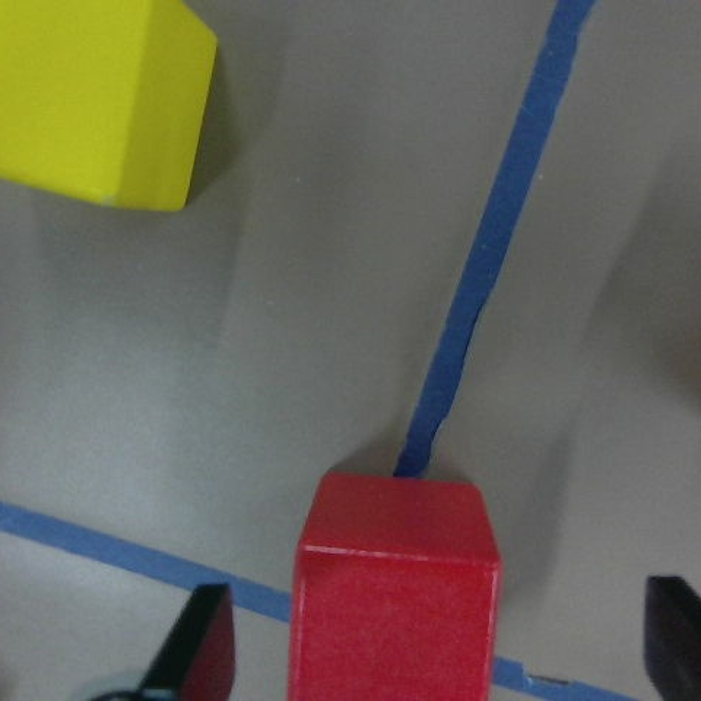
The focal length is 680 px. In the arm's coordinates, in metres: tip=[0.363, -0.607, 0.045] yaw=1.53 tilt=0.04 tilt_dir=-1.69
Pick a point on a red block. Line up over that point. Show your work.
Red block: pixel (396, 605)
Going straight down, the gripper lands at: (433, 588)
Error right in the image: about -0.009 m
Error up in the image: about -0.004 m
Image right, in the arm's axes = (cos(yaw), sin(yaw)) = (cos(1.53), sin(1.53)) = (0.041, 0.999)
Image up, in the arm's axes = (-sin(yaw), cos(yaw)) = (-0.999, 0.041)
Move = error right * image right + error up * image up = -0.009 * (0.041, 0.999) + (-0.004) * (-0.999, 0.041) = (0.004, -0.009) m
Goal = tip + move = (0.363, -0.607) + (0.004, -0.009) = (0.367, -0.616) m
Length of the move = sqrt(0.004^2 + (-0.009)^2) = 0.010 m
Lined up already (within 0.02 m)? 0.010 < 0.02, so yes
